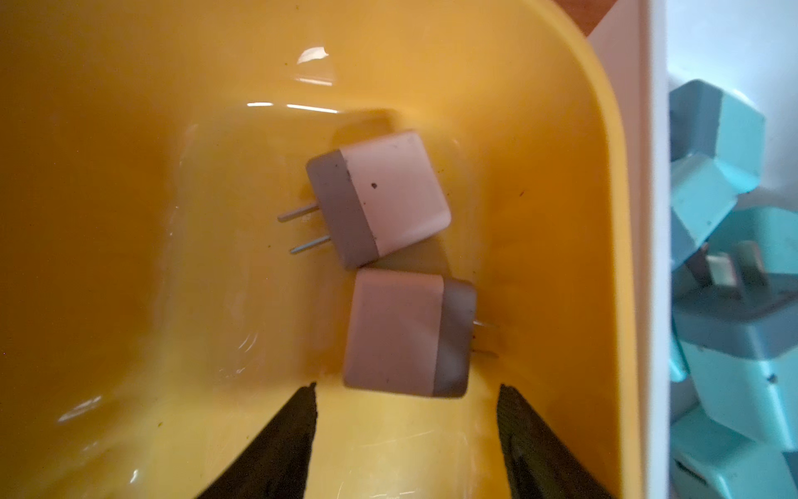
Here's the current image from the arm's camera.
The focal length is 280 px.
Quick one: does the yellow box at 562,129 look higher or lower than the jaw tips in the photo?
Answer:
In the photo, the yellow box at 562,129 appears higher than the jaw tips.
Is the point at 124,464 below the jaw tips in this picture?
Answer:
Yes.
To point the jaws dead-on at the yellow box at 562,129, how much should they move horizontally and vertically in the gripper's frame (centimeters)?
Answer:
You'd move 5.1 centimeters right and 7.8 centimeters up.
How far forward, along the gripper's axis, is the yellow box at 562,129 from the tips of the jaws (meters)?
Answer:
About 0.032 meters.
